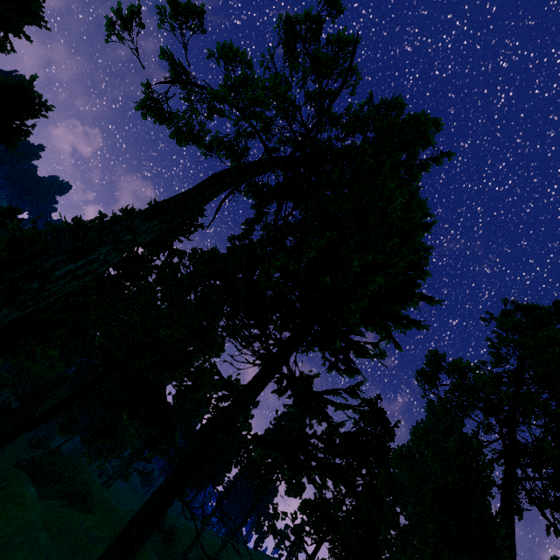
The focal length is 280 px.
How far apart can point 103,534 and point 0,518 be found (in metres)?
14.8

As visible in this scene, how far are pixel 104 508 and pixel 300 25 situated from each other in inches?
2734

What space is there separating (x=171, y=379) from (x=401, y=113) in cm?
3977

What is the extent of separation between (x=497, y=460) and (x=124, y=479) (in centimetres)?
8193

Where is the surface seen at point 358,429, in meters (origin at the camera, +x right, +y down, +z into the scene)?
(6.94, 13.23, 24.83)

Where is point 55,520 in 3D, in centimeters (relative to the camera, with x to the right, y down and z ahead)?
(-3176, 3399, 3962)

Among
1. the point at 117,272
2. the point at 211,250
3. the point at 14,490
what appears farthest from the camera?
the point at 14,490

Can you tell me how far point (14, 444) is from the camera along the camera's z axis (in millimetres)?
65188

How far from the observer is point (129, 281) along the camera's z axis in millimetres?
17422

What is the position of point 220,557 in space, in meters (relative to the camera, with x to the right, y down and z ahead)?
(-12.13, 56.21, 56.66)

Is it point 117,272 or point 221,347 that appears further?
point 221,347

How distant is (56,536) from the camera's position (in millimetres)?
37750

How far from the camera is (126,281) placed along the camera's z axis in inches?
679

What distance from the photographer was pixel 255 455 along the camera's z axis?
18.5 meters

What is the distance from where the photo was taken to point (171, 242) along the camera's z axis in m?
19.4

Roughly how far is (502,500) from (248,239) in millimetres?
23757

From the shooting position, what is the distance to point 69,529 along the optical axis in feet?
128

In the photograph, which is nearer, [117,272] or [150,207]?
[150,207]

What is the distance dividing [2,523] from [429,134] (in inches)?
2374

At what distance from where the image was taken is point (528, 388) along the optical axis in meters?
23.1

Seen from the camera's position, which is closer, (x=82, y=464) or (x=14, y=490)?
(x=14, y=490)

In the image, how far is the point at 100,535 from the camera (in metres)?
40.7

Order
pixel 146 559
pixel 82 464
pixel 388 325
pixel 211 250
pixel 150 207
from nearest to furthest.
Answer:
pixel 150 207
pixel 211 250
pixel 388 325
pixel 146 559
pixel 82 464
